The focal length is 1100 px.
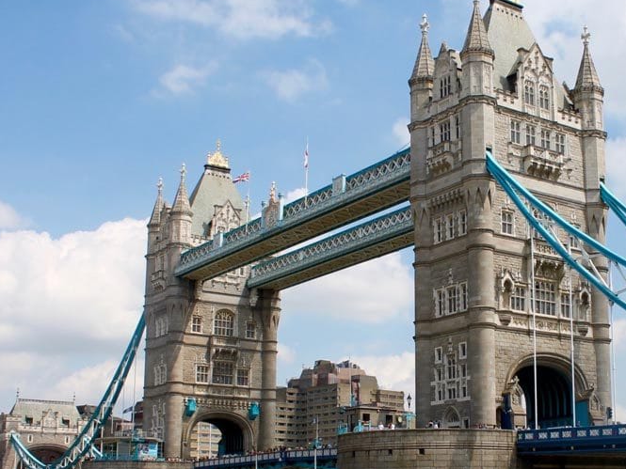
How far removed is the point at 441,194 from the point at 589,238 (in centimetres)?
901

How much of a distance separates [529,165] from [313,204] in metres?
19.1

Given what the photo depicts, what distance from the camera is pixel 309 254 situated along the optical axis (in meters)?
80.0

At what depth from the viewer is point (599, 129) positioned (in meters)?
60.1

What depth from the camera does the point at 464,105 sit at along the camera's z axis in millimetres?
56116

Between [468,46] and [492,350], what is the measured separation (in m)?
15.7

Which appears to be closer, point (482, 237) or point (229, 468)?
point (482, 237)

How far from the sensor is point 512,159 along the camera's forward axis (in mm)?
56568

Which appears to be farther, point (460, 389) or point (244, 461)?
point (244, 461)

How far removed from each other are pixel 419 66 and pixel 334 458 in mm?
22439

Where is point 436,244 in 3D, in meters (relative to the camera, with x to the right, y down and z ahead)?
(6.50, 0.54, 57.72)

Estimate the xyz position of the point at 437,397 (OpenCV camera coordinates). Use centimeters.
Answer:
(636, 834, 5599)

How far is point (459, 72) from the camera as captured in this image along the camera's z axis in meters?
57.9

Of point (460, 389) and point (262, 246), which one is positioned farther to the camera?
point (262, 246)

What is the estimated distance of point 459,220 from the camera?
56.2 meters

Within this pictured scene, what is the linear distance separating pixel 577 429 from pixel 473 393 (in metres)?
7.34

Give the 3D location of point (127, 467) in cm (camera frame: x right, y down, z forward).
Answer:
(-1286, 1622, 7716)

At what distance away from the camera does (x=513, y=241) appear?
55844 mm

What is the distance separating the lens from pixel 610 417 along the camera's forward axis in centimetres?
5615

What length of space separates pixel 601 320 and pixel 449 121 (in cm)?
1323

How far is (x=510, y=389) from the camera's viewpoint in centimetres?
5386
